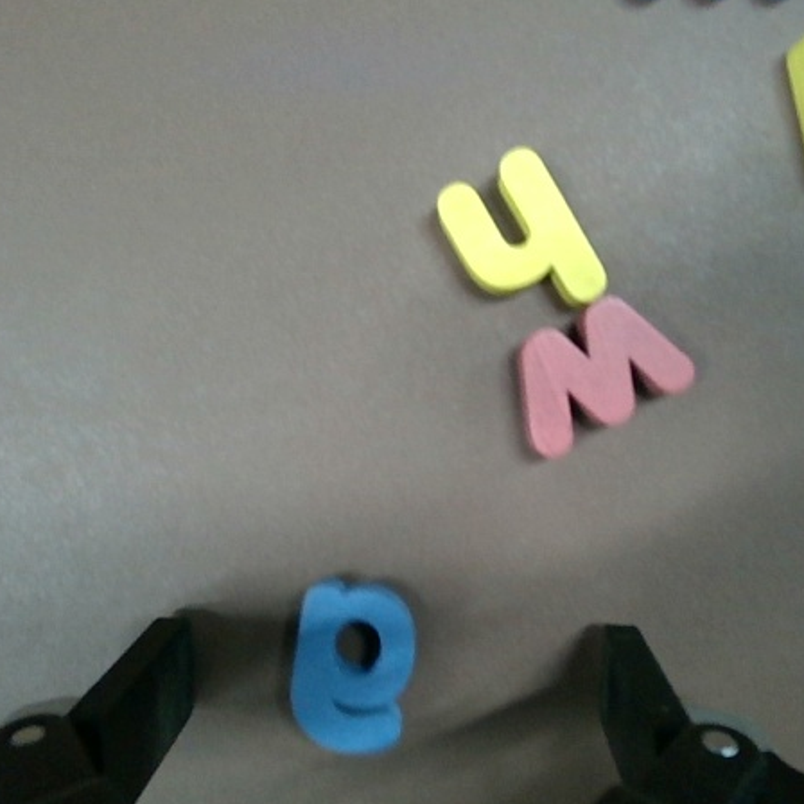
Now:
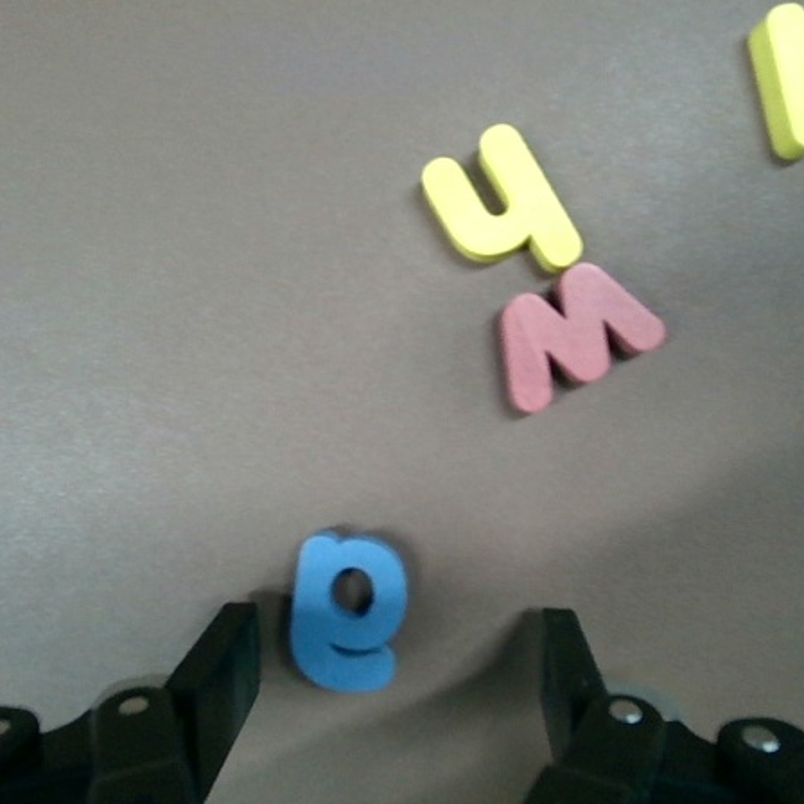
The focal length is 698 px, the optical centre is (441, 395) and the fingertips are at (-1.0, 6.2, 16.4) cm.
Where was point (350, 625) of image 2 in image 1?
[356, 682]
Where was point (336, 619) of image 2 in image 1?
[340, 676]
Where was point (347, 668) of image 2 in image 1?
[351, 728]
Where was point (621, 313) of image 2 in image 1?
[648, 351]
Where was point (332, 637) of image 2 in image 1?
[336, 695]
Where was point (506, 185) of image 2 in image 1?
[527, 214]
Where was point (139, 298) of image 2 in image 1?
[135, 329]
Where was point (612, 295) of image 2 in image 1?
[639, 332]
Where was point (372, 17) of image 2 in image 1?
[385, 32]
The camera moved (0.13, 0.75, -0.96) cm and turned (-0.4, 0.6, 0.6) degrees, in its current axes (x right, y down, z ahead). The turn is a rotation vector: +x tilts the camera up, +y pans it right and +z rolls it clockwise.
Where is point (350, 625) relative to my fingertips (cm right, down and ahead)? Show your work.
Match in image 1: (356, 682)
Lens distortion: small
With the camera's turn undone = (356, 682) rotated by (0.4, -0.6, -0.6) degrees = (352, 678)
Shift in y = 678 − 625 = 53 px
Pixels from centre = 678 − 395 = 283 px
Depth = (focal length × move down − pixels from centre × move ahead) / shift = (698 × 0.75 − 283 × (-0.96)) / 53 = (523.5 − (-271.68)) / 53 = 795.18 / 53 = 15.0 cm
Right of the camera = (x − centre x) × depth / focal length = (350 − 441) × 15.0 / 698 = -2.0 cm
Down from the camera = (y − centre y) × depth / focal length = (625 − 395) × 15.0 / 698 = 4.9 cm
Offset = (right, down, depth) − fingertips = (-2.0, 4.9, 15.0) − (-1.0, 6.2, 16.4) = (-1.0, -1.3, -1.4) cm
Between the fingers? maybe
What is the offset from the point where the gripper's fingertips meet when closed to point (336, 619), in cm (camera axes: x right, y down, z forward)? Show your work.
Match in image 1: (340, 676)
Lens distortion: small
With the camera's turn undone = (340, 676) rotated by (0.4, -0.6, -0.6) degrees = (336, 672)
Shift in y = 672 − 619 = 53 px
Pixels from centre = 672 − 395 = 277 px
Depth = (focal length × move down − pixels from centre × move ahead) / shift = (698 × 0.75 − 277 × (-0.96)) / 53 = (523.5 − (-265.92)) / 53 = 789.42 / 53 = 14.9 cm
Right of the camera = (x − centre x) × depth / focal length = (336 − 441) × 14.9 / 698 = -2.2 cm
Down from the camera = (y − centre y) × depth / focal length = (619 − 395) × 14.9 / 698 = 4.8 cm
Offset = (right, down, depth) − fingertips = (-2.2, 4.8, 14.9) − (-1.0, 6.2, 16.4) = (-1.2, -1.4, -1.5) cm
Between the fingers? maybe
